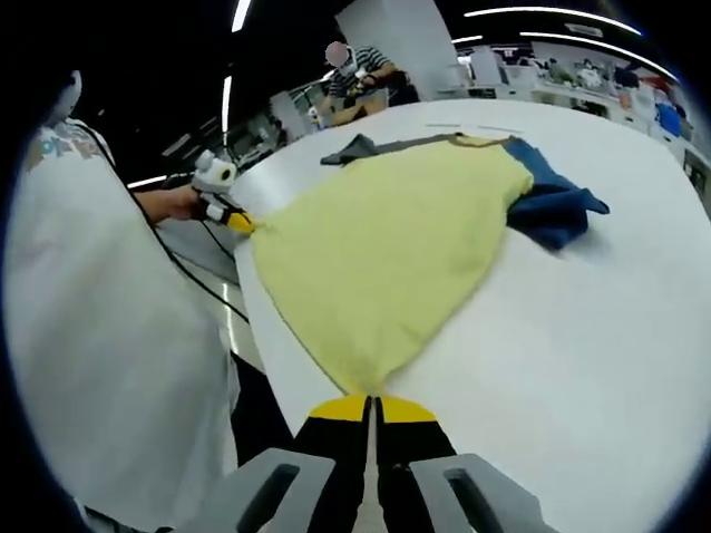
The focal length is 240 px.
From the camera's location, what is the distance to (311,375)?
0.480 feet

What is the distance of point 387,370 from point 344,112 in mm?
1589

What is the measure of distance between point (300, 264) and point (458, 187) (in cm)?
18.4

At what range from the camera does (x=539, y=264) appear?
0.121 m

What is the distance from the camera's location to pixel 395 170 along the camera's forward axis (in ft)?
1.029

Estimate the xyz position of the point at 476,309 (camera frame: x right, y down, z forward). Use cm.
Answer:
(7.2, 2.5, 12.6)

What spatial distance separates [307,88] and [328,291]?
19.252 feet

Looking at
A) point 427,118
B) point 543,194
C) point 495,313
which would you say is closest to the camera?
point 495,313

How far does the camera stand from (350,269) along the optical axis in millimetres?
199

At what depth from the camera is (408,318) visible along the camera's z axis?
0.141m

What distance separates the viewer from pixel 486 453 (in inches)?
2.78

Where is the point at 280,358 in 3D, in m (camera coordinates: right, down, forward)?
(-0.060, 0.072, 0.169)

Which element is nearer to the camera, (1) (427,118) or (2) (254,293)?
(2) (254,293)

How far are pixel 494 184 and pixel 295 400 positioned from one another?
10.04 inches

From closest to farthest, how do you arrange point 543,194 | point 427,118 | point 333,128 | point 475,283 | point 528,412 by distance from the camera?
point 528,412, point 475,283, point 543,194, point 427,118, point 333,128

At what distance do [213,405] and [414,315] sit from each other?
0.739ft

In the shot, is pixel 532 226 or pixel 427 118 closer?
pixel 532 226

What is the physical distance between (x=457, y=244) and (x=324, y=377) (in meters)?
0.135

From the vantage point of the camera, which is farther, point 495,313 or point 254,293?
point 254,293

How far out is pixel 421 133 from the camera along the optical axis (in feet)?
1.613

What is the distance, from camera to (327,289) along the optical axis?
196 mm

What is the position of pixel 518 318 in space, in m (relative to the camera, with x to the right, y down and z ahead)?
(0.093, 0.028, 0.108)

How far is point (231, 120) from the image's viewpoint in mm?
4114
